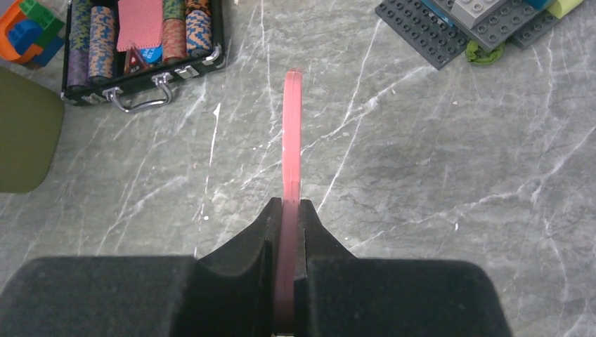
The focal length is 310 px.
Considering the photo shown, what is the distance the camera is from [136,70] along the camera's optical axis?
0.497 meters

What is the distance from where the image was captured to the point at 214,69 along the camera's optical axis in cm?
47.9

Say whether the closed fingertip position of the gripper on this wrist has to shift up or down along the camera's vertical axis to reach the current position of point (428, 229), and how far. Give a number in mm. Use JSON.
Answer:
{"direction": "down", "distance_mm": 55}

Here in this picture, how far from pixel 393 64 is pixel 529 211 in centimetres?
24.2

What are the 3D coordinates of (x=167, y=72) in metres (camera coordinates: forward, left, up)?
(0.465, 0.208, 0.145)

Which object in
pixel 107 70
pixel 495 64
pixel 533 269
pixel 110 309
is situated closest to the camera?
pixel 110 309

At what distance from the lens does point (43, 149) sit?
20.62 inches

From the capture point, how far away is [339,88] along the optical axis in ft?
1.394

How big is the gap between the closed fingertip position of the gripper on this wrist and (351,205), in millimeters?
251

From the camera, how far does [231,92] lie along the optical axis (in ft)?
1.542

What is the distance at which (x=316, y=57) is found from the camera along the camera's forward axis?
0.444 m

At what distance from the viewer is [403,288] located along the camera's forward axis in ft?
0.107

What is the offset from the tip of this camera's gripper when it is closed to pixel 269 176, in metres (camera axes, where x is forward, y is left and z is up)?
(0.277, 0.042, 0.005)

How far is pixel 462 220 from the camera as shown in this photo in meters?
0.353

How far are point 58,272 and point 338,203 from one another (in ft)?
1.211

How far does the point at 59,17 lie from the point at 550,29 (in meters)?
0.824

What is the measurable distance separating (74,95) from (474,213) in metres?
0.625

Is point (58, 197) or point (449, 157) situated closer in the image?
point (449, 157)

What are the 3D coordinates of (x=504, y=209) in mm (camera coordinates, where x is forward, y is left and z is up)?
(344, -229, -48)

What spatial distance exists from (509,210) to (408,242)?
0.384 ft

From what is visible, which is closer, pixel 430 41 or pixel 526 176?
pixel 526 176

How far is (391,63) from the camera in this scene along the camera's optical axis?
0.413 metres

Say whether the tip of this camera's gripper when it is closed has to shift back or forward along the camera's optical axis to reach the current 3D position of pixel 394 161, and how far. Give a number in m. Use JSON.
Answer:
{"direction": "forward", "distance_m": 0.237}

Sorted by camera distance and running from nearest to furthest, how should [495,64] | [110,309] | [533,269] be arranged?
[110,309] → [533,269] → [495,64]

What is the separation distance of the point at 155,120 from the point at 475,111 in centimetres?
47.1

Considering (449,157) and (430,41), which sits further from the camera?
(430,41)

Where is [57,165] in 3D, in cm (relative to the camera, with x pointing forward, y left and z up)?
(53.4, 43.5, 0.3)
